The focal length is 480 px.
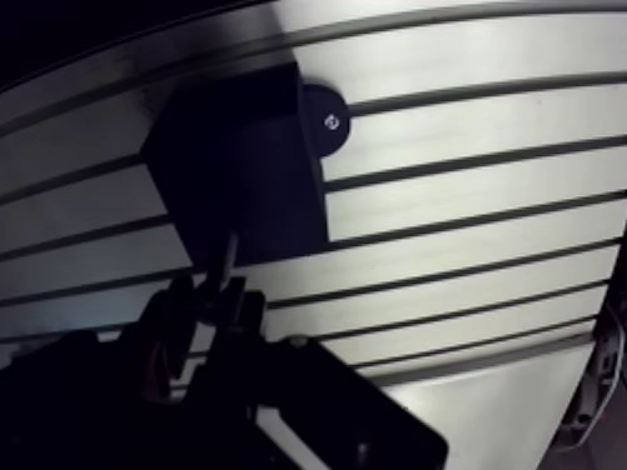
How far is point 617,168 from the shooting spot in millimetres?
301

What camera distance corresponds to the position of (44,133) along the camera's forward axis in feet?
0.881

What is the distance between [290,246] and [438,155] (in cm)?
11.7

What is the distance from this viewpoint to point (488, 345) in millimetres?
428

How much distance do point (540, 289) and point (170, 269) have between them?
305 millimetres

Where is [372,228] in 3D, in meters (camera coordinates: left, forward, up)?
(-0.041, 0.331, 0.005)

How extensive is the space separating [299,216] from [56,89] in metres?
0.169

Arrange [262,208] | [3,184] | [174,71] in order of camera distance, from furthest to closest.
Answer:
[3,184] > [174,71] > [262,208]

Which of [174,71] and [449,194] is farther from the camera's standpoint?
[449,194]

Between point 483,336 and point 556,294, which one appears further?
point 483,336

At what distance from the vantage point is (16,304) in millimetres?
371

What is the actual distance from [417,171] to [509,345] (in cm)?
22.9

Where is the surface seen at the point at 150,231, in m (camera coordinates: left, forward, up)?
(0.114, 0.325, 0.003)

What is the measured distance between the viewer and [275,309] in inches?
14.98

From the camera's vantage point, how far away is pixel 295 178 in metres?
0.221

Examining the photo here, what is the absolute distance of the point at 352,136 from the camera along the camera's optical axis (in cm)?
28.5

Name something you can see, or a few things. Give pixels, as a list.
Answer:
- round knob [321,123]

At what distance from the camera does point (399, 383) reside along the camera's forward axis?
0.444 metres
